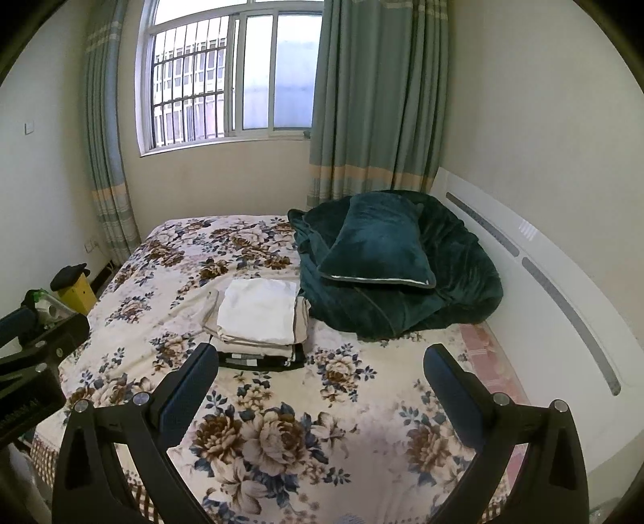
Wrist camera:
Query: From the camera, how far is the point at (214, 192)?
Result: It's 189.2 cm away.
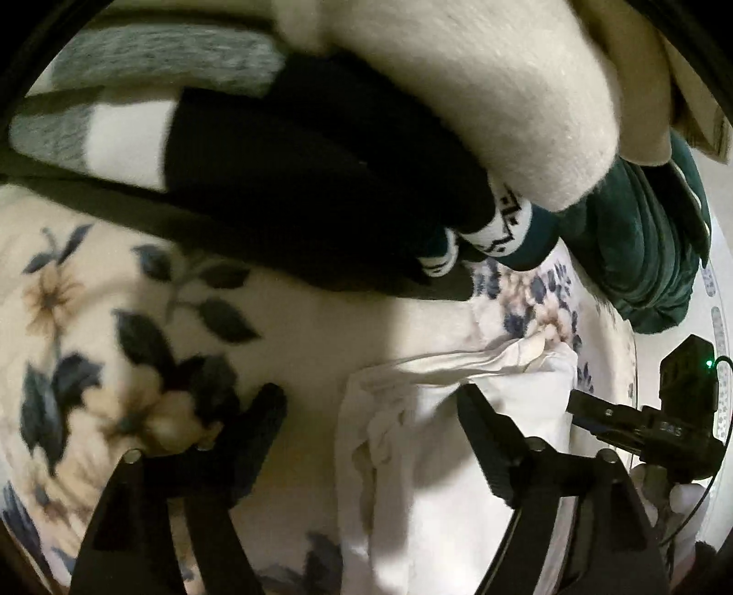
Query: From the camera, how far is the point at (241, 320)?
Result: It's 10.4 cm away.
